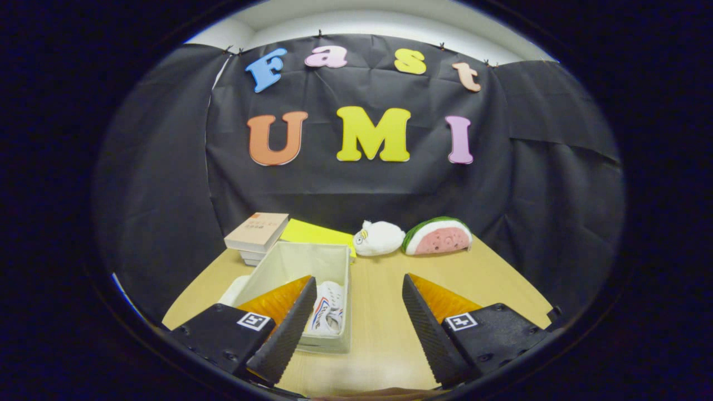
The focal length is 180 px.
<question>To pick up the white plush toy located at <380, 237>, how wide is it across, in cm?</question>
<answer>18</answer>
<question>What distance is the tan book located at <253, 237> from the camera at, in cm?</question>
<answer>49</answer>
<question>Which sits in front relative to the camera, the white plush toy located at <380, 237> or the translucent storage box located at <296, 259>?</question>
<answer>translucent storage box</answer>
